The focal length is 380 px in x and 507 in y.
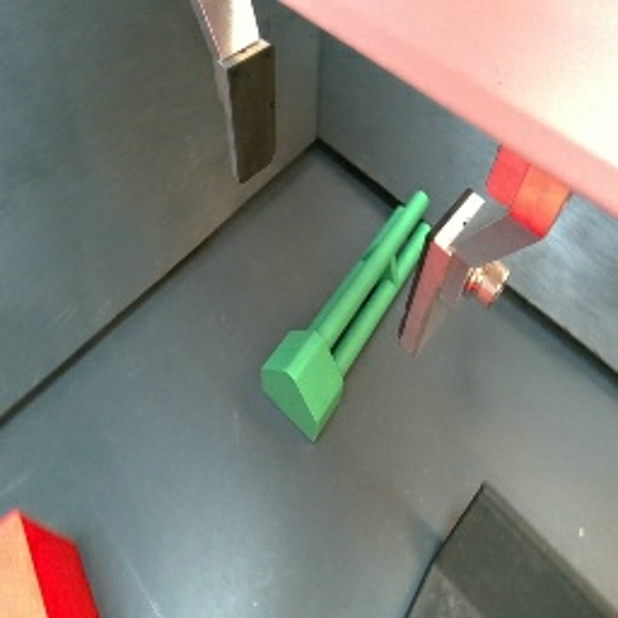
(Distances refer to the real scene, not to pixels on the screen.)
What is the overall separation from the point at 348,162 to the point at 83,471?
0.835ft

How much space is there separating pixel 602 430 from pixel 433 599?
138 mm

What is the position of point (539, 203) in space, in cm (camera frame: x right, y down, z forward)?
(5.5, -1.9, 8.7)

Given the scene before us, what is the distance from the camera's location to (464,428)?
0.224 meters

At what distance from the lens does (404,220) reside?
0.253m

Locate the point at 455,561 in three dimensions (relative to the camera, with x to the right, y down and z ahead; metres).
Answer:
(0.074, 0.090, 0.180)

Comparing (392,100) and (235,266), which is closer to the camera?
(235,266)

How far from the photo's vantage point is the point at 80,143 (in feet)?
0.718

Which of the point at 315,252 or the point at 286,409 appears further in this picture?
the point at 315,252

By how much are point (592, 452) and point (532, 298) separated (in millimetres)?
78

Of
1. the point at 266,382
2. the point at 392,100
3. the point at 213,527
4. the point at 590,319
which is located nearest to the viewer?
the point at 213,527

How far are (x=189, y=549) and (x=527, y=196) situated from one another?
18.5 cm

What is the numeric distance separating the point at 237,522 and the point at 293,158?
0.688ft

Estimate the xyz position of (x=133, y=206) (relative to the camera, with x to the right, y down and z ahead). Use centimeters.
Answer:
(-10.6, -5.0, 23.8)

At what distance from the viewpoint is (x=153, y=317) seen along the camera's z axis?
246mm

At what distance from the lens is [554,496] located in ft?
0.685

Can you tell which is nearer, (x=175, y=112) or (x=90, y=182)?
(x=90, y=182)

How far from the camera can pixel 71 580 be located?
164 millimetres

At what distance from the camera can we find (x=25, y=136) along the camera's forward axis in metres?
0.204

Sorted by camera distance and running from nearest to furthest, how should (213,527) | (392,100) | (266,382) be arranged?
(213,527) → (266,382) → (392,100)

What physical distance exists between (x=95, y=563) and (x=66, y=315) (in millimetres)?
105

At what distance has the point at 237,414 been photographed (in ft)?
0.726

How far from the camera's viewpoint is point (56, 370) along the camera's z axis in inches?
8.92
